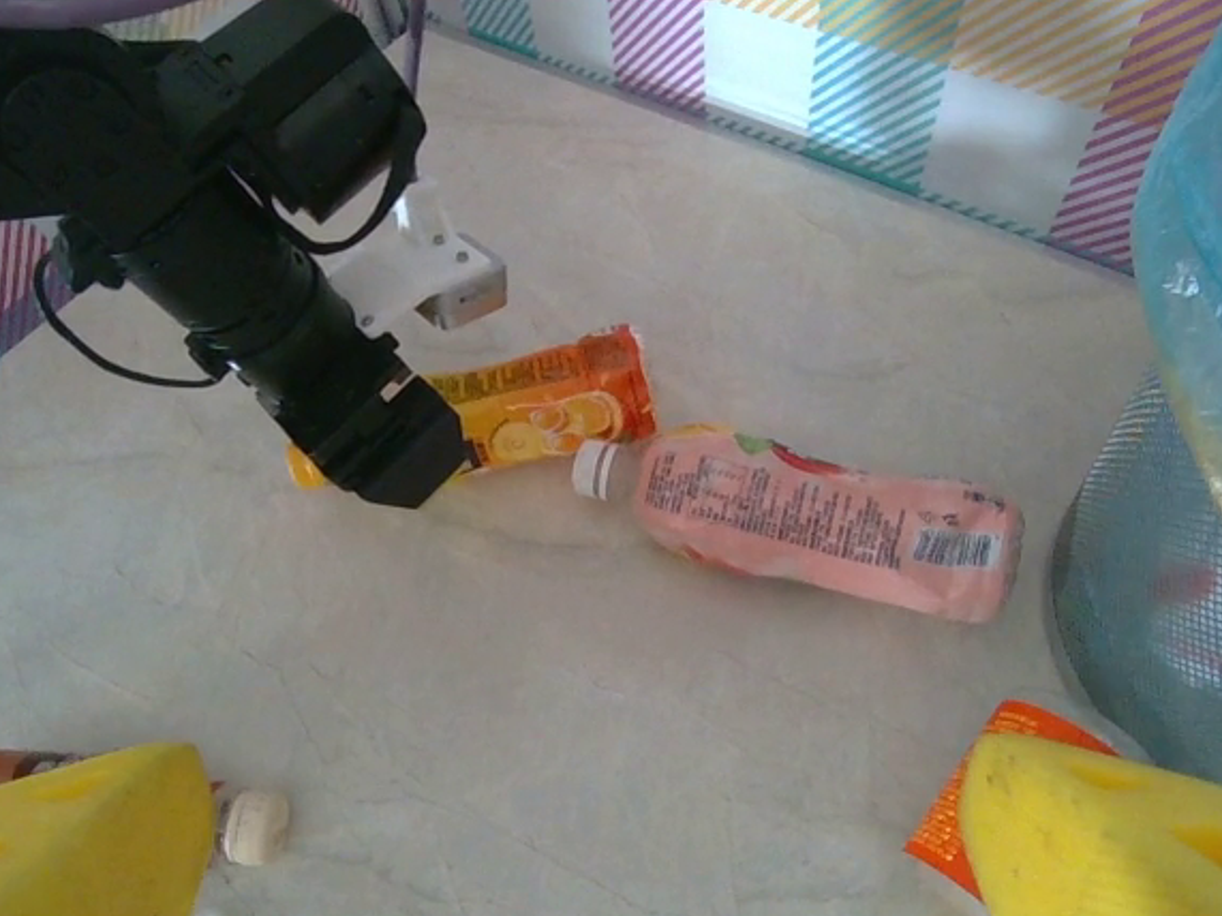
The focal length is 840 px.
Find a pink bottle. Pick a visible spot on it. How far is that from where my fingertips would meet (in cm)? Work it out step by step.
Where the fingertips would meet: at (583, 784), depth ~ 9.3 cm
Pink bottle: at (818, 518), depth ~ 38.2 cm
Ahead = object depth - fingertip depth = 38.2 - 9.3 = 28.9 cm
Right of the fingertips ~ 11.2 cm
Down from the fingertips ~ -1.2 cm
Total distance = sqrt(ahead**2 + right**2 + down**2) = sqrt(28.9**2 + 11.2**2 + (-1.2)**2) = 31.0 cm
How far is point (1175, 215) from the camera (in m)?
0.191
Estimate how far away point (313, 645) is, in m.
0.453
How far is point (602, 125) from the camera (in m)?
0.640
